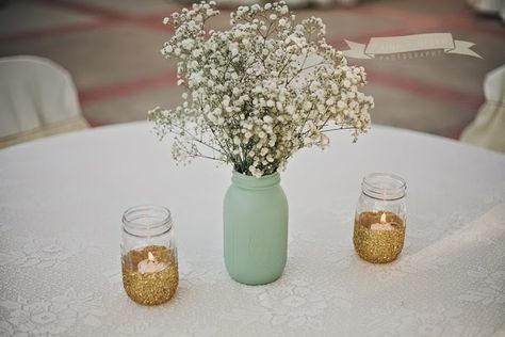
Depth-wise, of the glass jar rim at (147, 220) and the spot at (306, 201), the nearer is the glass jar rim at (147, 220).
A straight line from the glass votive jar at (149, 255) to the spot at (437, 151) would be 0.8 m long.
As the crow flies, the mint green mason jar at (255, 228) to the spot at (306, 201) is 0.3 m.
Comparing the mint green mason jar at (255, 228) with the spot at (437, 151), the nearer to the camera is the mint green mason jar at (255, 228).
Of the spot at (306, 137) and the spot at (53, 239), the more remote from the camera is the spot at (53, 239).
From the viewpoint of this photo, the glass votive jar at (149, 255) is 1.5 m away.
